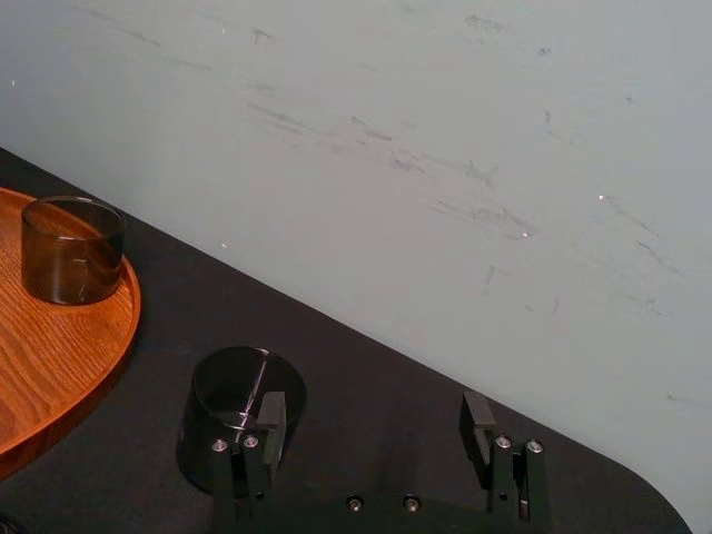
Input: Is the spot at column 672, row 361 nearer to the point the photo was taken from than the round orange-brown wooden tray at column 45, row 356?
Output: No
